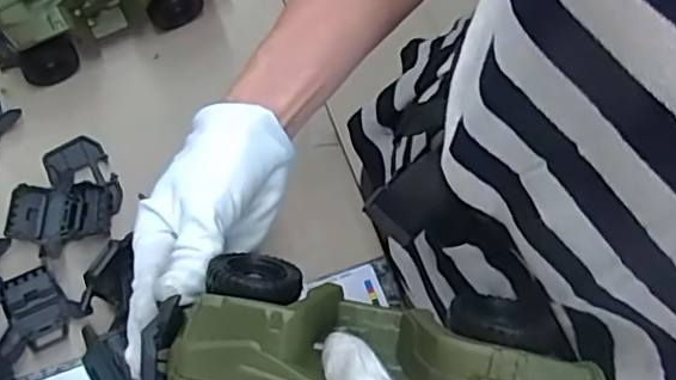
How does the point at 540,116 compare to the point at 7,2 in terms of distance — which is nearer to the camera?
the point at 540,116

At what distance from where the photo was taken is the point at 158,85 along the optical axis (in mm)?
563

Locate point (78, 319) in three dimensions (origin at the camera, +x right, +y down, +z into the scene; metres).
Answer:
(-0.188, 0.094, 0.489)

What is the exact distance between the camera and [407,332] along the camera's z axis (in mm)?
317

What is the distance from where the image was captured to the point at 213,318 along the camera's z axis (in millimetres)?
290

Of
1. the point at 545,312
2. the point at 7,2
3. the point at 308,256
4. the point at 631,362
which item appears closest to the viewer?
the point at 631,362

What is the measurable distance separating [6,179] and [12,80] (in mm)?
83

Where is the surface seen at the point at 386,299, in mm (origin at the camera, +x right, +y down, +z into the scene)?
(35, 81, 533)

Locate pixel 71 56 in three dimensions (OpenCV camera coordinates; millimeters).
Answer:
(-214, -107, 531)

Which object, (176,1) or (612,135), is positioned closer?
(612,135)

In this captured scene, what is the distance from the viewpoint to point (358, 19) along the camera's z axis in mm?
395

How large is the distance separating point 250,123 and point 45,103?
0.834ft

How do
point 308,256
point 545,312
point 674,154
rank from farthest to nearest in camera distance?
point 308,256
point 545,312
point 674,154

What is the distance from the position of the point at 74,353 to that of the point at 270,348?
0.261 metres

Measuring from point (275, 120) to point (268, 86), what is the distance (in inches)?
0.75

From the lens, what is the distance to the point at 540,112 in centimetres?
26.2

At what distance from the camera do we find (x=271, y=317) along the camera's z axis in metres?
0.284

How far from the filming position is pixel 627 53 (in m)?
0.213

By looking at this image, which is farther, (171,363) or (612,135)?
(171,363)

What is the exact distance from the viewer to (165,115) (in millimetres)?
559

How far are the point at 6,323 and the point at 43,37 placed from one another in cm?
20.8

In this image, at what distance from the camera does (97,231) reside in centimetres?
50.3

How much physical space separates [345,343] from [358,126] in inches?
9.49
